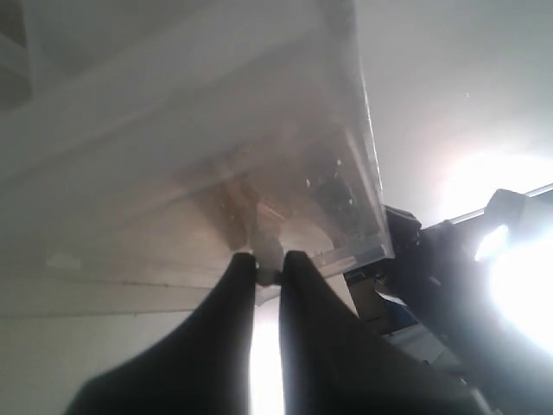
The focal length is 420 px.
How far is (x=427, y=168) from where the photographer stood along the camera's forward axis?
1.20 metres

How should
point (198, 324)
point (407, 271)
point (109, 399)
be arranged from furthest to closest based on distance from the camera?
point (407, 271) > point (198, 324) > point (109, 399)

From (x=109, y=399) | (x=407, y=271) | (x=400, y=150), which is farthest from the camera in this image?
(x=400, y=150)

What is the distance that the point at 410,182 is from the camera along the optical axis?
1.26 metres

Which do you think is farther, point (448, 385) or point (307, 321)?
point (307, 321)

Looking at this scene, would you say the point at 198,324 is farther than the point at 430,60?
No

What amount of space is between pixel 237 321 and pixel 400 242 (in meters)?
0.24

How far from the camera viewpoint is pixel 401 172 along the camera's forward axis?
1.16 meters

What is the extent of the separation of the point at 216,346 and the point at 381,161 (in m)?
1.02

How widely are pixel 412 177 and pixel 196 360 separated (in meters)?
1.23

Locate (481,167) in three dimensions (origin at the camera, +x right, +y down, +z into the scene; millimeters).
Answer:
(648, -66, 1344)

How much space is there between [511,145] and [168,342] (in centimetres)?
138.7

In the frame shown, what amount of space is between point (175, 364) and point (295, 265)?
47 millimetres

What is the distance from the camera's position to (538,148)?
4.444 ft

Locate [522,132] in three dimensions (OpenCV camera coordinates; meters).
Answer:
(0.679, -0.153, 1.180)

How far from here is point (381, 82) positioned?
73.5cm

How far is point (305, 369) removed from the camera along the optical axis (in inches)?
2.45

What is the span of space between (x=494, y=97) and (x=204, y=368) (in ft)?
3.34

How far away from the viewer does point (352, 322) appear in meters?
0.08

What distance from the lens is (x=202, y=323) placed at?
80 mm

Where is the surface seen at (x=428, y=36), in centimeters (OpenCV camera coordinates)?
(23.5, -23.2, 65.7)

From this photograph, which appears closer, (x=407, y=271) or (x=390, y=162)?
(x=407, y=271)

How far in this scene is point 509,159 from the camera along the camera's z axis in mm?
1363
